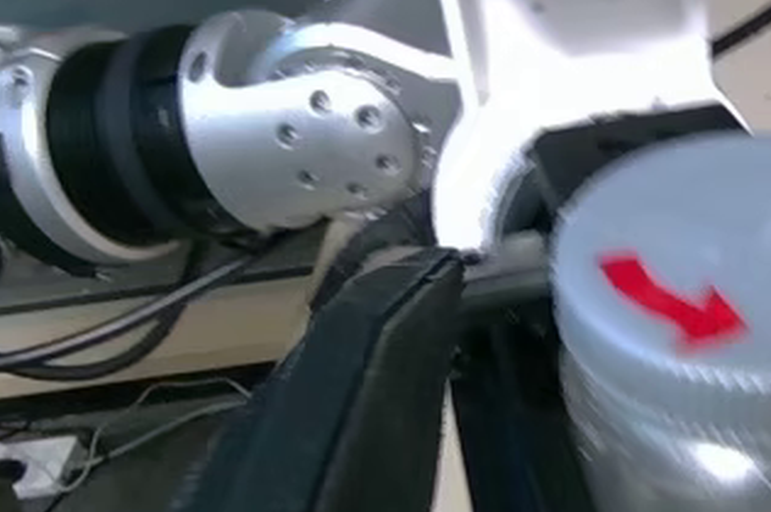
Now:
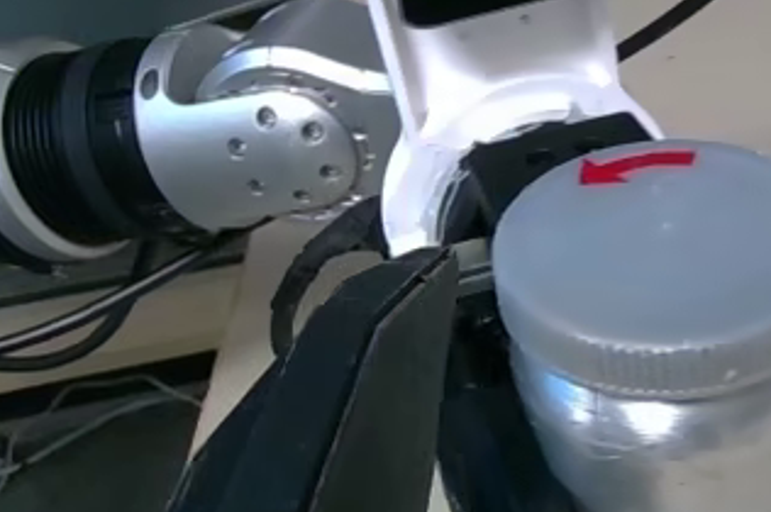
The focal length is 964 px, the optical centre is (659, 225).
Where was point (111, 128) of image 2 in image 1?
[156, 116]
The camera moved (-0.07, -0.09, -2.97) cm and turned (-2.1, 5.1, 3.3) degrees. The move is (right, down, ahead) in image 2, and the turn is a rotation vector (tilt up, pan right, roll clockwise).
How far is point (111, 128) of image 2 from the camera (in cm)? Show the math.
Match in image 1: (156, 116)
Lens distortion: small
With the camera's turn undone = (156, 116) rotated by (2.1, -5.1, -3.3) degrees = (32, 107)
Disparity in x = 32 - 111 = -79 px
Pixels from centre = 32 - 659 = -627 px
Depth = (focal length * move right - pixels from centre * move ahead) / disparity = (964 * (-0.07) - (-627) * (-2.97)) / (-79) = (-67.48 - 1862.19) / (-79) = -1929.67 / (-79) = 24.4 cm
